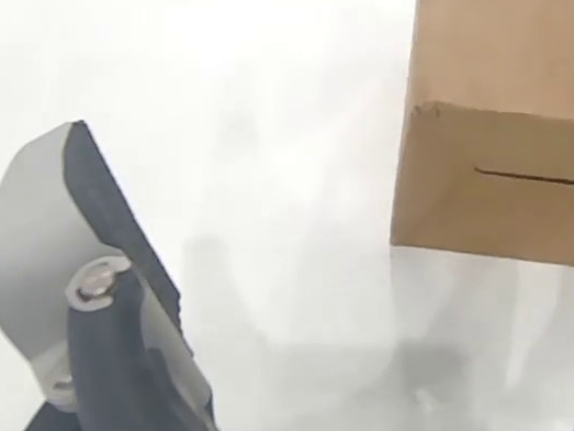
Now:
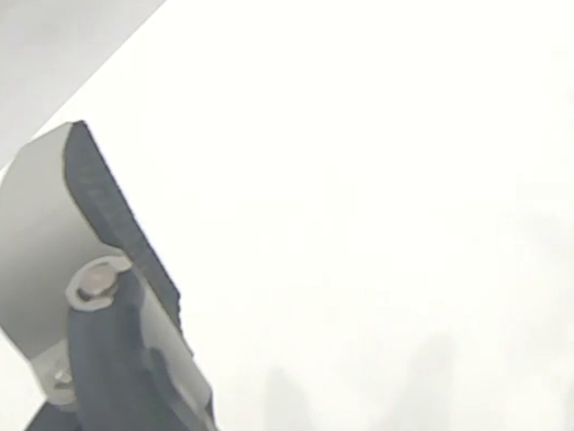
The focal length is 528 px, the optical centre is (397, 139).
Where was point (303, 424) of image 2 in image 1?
out of view
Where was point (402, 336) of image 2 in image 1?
out of view
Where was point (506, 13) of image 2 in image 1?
out of view
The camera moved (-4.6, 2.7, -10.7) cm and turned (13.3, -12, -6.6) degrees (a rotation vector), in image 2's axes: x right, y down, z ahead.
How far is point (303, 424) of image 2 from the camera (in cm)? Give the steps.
Match in image 1: out of view, so can't triangulate
Estimated depth ≈ 20.5 cm
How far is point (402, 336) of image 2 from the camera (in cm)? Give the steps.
Match in image 1: out of view, so can't triangulate
Estimated depth ≈ 22.9 cm
